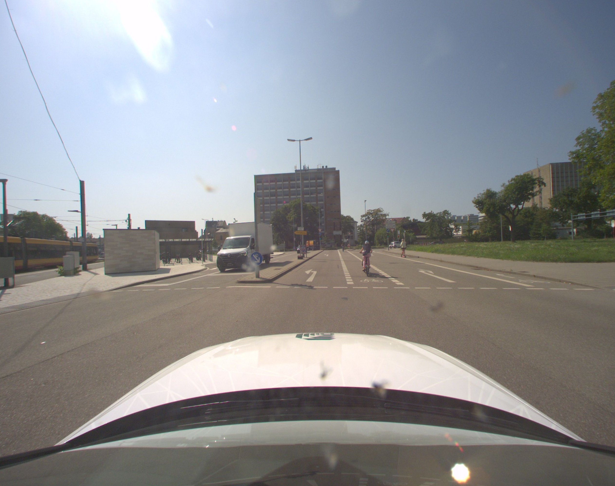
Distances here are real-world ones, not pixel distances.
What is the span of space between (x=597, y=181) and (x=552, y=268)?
18965 mm

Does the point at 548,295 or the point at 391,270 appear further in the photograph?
the point at 391,270

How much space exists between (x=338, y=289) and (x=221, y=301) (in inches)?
145

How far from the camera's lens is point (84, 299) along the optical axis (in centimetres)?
805

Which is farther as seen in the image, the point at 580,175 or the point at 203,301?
the point at 580,175

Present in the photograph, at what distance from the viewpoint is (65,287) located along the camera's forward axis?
33.5ft

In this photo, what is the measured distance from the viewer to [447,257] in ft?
65.3

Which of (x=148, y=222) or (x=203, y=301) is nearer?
(x=203, y=301)

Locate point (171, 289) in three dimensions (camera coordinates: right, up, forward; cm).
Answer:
(-526, -177, 922)

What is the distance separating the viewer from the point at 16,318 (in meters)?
5.93

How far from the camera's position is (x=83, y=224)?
62.3ft

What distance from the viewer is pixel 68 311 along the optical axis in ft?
20.9

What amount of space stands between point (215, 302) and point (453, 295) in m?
6.72

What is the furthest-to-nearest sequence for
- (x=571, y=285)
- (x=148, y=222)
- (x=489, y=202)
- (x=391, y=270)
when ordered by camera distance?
(x=148, y=222) > (x=489, y=202) > (x=391, y=270) > (x=571, y=285)

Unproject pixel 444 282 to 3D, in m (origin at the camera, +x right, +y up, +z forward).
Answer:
(5.28, -1.49, 8.97)

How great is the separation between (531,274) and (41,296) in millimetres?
19122

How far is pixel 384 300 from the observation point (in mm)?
6228

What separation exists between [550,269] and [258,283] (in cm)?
1336

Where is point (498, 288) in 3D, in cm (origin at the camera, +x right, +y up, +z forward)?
(623, -147, 752)

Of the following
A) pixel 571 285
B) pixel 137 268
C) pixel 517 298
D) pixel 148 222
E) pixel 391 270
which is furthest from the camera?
pixel 148 222

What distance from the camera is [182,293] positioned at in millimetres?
8123

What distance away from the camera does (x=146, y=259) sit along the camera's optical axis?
16.2 meters

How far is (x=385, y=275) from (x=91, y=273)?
19501 mm
